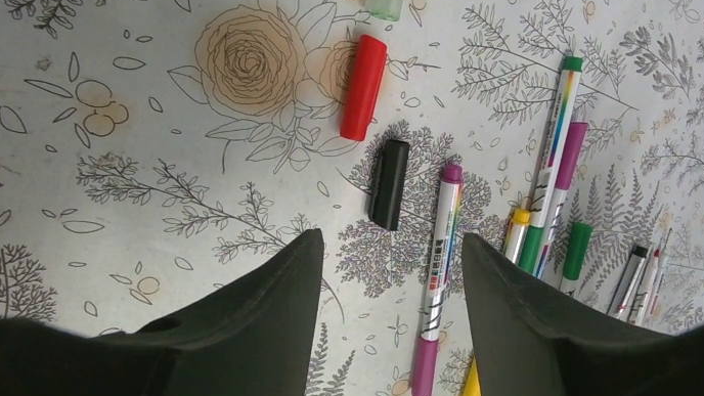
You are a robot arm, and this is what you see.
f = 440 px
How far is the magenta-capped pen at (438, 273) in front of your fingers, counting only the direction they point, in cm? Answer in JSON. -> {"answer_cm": 3.2}
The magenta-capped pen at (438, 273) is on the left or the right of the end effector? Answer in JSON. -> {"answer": "right"}
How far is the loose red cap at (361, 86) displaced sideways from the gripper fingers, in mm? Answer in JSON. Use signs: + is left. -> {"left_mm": 14}
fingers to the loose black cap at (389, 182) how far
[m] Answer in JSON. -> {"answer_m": 0.053}
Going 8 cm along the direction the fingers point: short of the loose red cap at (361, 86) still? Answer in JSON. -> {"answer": false}
